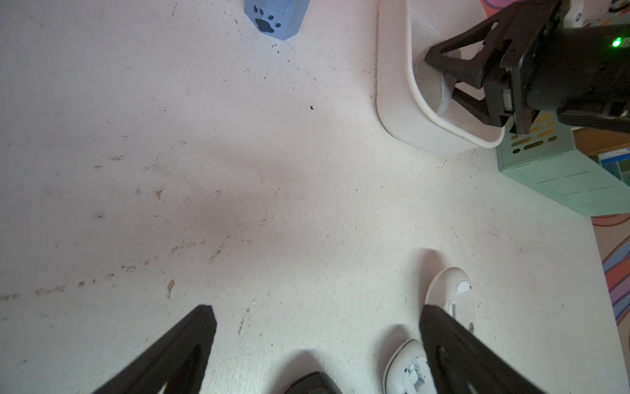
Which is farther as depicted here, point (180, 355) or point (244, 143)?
point (244, 143)

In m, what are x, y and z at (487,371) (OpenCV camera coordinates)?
(0.048, 0.046, 0.061)

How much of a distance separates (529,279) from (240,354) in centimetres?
42.3

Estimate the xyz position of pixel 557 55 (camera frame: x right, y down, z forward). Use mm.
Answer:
(196, -105, 178)

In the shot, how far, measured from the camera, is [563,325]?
35.1cm

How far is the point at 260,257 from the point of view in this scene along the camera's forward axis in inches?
7.19

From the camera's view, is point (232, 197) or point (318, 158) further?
point (318, 158)

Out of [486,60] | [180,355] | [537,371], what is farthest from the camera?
[537,371]

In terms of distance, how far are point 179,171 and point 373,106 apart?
0.22m

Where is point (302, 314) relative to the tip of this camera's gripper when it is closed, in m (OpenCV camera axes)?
(-0.012, 0.045, 0.092)

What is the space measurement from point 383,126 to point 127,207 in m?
0.26

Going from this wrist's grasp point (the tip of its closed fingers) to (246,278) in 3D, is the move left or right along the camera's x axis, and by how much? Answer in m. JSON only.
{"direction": "left", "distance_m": 0.055}

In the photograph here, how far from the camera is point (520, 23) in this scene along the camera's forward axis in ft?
0.62

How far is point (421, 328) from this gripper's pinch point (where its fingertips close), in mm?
46

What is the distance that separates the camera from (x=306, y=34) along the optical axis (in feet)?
0.84

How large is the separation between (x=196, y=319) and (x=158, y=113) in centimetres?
15.6

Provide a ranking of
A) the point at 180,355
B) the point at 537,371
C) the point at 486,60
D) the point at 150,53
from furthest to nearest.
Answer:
the point at 537,371, the point at 486,60, the point at 150,53, the point at 180,355

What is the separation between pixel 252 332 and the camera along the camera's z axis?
169 millimetres

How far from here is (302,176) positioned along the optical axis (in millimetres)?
214

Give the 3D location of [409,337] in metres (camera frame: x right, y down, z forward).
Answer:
(0.096, 0.139, 0.227)

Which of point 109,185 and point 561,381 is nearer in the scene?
point 109,185

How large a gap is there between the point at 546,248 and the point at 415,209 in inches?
11.98

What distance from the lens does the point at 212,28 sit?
0.21m

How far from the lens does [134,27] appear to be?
17.9 centimetres

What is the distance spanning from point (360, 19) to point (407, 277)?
0.32 metres

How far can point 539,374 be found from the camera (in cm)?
30.0

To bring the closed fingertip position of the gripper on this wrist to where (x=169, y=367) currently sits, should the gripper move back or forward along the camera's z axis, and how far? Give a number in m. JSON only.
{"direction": "back", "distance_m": 0.024}
